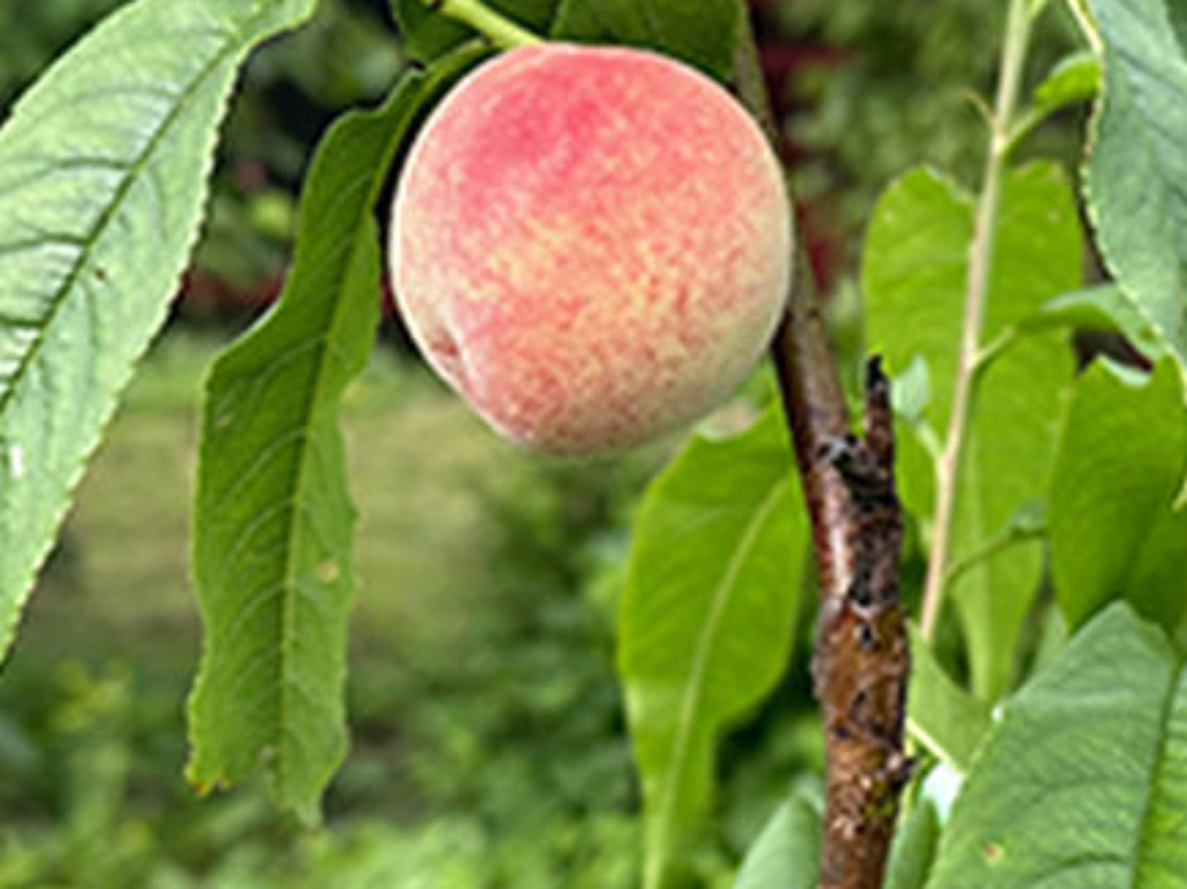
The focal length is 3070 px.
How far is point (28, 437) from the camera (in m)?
0.370
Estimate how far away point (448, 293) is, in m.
0.419
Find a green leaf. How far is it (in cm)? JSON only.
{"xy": [1141, 110], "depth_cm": 38.4}
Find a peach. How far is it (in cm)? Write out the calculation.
Pixel: (588, 246)
Opposite edges: (544, 44), (637, 443)
Size in the image = sqrt((637 - 544)**2 + (443 - 44)**2) = 410 px
Physical size ~ 5.4 cm
Depth = focal length * physical size / size in the image = 3070 * 5.4 / 410 = 40.4 cm
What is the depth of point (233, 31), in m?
0.395
